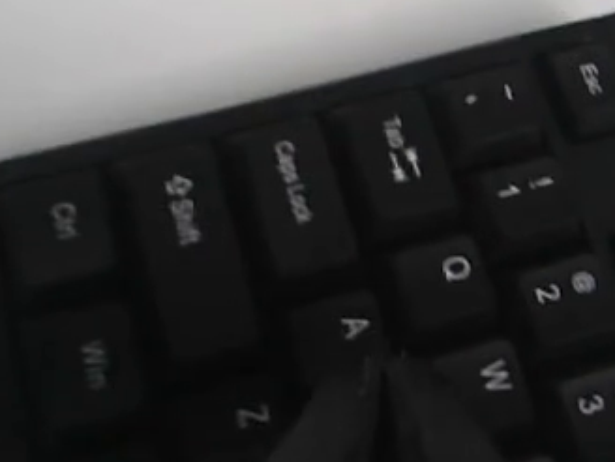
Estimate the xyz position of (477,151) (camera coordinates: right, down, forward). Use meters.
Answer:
(0.030, -0.014, 0.160)

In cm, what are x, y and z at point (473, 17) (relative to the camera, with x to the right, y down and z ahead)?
(3.6, -4.6, 19.7)

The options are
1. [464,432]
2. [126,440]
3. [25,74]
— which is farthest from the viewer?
[25,74]

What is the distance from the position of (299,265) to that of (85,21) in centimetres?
7.7

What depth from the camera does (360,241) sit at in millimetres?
155

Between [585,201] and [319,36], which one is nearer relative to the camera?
[585,201]

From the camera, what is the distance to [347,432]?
0.093 m

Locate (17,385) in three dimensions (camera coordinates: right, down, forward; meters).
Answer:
(-0.045, 0.024, 0.149)

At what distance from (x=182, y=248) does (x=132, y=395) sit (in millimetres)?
25

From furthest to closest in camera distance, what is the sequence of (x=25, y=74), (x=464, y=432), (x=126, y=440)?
(x=25, y=74)
(x=126, y=440)
(x=464, y=432)

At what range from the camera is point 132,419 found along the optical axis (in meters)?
0.145

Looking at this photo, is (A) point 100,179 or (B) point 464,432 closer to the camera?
(B) point 464,432

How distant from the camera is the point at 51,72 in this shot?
18.8cm

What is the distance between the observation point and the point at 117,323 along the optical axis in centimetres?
14.9

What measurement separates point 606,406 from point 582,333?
12mm

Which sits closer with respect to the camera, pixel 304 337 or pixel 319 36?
pixel 304 337

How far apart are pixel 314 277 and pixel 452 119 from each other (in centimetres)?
3.8

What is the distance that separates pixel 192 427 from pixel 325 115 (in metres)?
0.058

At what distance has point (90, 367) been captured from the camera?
0.147 m

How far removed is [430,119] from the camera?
6.40 inches

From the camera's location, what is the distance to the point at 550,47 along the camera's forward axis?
0.171 metres

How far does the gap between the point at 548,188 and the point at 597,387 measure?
0.035 metres

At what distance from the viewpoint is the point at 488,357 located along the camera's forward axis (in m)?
0.146
